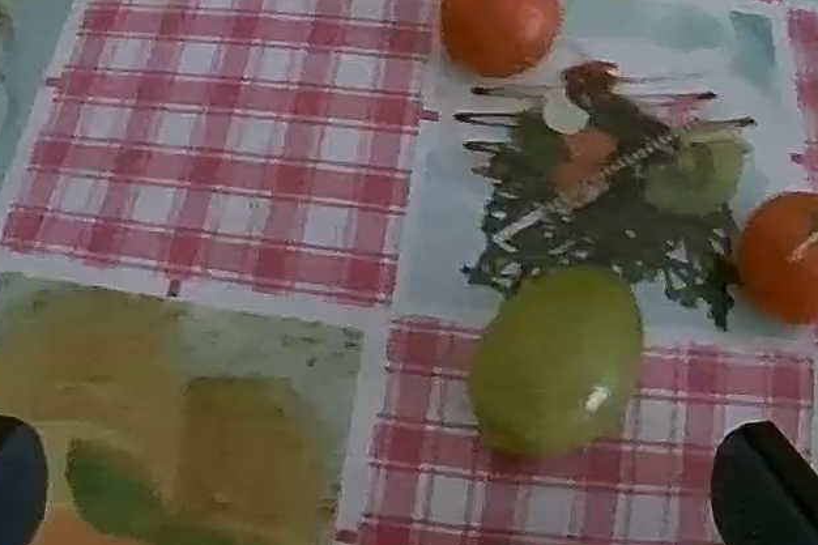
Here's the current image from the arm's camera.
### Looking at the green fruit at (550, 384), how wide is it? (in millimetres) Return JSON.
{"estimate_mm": 39}

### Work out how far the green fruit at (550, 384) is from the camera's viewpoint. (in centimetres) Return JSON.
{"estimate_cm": 17.3}

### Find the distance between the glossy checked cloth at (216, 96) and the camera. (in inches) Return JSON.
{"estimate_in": 9.8}

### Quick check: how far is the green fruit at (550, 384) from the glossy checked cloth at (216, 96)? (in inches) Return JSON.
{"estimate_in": 5.4}

